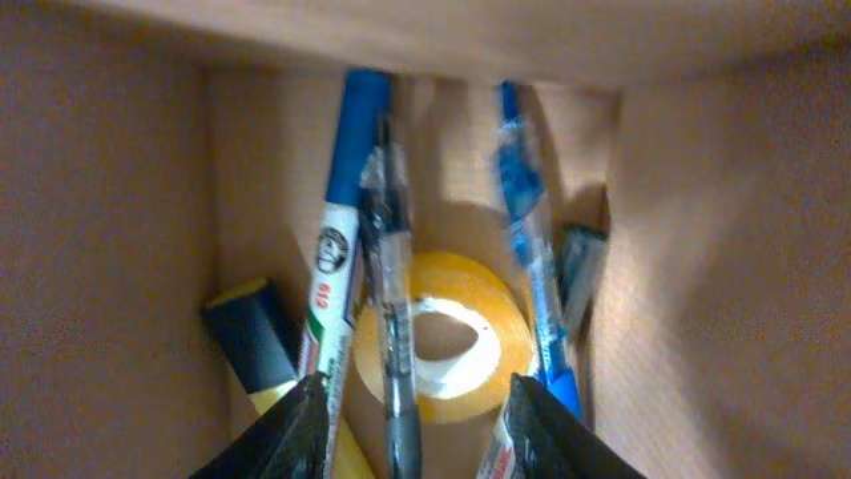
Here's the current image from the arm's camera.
The tape roll at 456,290 is to the right of the end effector, true? Yes
